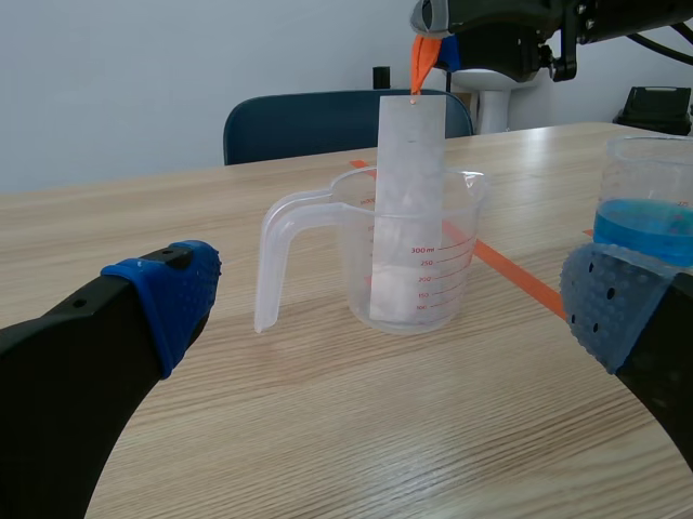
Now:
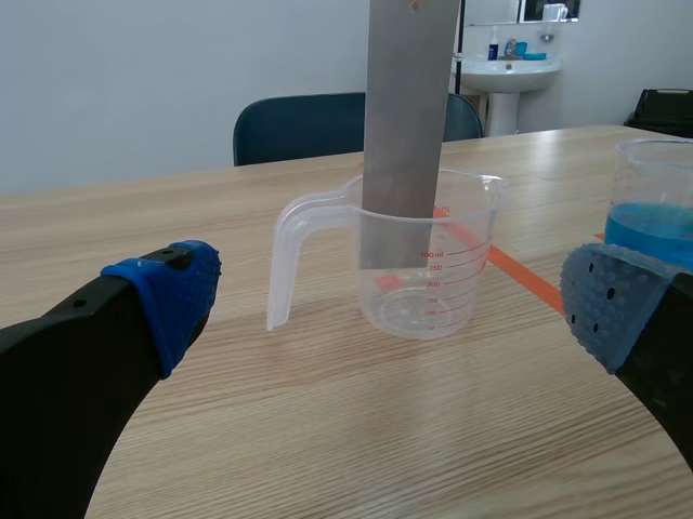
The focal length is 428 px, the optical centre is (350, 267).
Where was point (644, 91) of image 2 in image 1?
[633, 88]
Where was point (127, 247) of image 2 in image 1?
[115, 247]
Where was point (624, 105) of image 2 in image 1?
[612, 102]
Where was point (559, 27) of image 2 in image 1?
hidden
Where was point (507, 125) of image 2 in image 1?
[498, 123]
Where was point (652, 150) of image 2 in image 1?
[639, 147]
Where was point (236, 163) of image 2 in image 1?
[226, 163]
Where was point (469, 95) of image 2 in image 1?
[460, 93]
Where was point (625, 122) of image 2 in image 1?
[614, 119]
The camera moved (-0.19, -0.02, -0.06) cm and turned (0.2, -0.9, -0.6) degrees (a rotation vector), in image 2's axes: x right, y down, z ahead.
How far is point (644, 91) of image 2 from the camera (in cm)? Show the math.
In image 1: (633, 88)
Lens distortion: small
Without the rotation = (633, 88) rotated by (-0.2, 0.9, 0.6) degrees = (644, 91)
Disparity in x = 644 − 644 = 0 px, too small to triangulate
Depth by eye ≈ 218.9 cm
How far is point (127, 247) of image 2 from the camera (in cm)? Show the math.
In image 1: (115, 247)
Lens distortion: small
Without the rotation = (115, 247) rotated by (-0.2, 0.9, 0.6) degrees = (124, 246)
Disparity in x = 124 − 127 = -3 px, too small to triangulate
Depth by eye ≈ 39.6 cm
